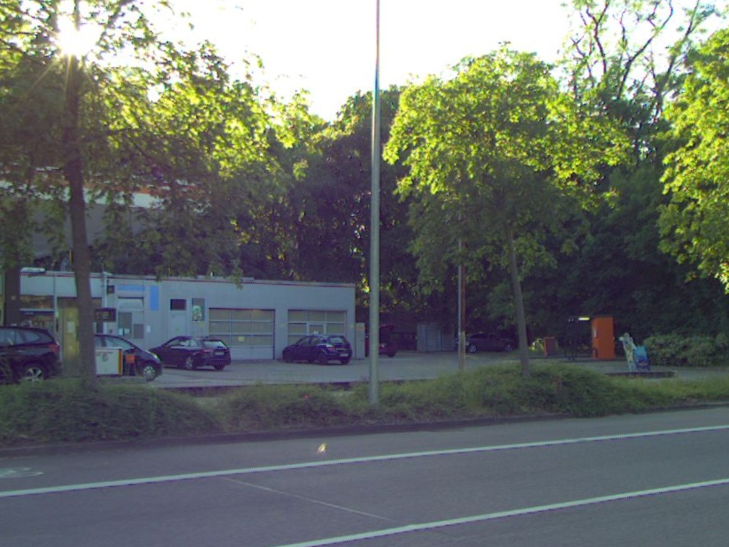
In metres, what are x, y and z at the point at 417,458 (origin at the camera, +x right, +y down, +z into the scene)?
(0.58, 2.01, 10.00)

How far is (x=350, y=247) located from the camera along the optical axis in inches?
2539

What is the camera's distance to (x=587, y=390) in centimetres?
1832

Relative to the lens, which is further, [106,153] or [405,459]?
[106,153]

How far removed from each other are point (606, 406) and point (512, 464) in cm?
930

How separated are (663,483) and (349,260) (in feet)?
187

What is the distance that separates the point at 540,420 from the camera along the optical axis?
584 inches

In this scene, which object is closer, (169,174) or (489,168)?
(169,174)

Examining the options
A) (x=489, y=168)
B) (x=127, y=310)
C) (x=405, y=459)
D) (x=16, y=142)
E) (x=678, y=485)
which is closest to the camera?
(x=678, y=485)

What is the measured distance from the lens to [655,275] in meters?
49.6

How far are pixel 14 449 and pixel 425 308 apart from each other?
2208 inches

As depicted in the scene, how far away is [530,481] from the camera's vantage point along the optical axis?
332 inches

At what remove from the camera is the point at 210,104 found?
12.4 metres

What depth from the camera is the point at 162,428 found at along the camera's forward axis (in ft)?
40.3

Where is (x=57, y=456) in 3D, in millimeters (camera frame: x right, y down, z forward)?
(-3726, 2132, 10140)

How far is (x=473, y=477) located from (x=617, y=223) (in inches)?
1633

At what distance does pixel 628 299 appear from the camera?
4964cm

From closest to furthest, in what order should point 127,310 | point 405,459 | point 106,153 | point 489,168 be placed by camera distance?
point 405,459 → point 106,153 → point 489,168 → point 127,310

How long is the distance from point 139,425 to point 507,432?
5.29m

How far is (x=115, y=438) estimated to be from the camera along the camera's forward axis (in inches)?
462

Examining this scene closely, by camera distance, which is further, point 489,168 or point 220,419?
point 489,168

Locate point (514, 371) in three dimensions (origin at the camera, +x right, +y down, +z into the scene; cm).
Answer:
(295, 189, 1799)

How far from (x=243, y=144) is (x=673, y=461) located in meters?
6.77
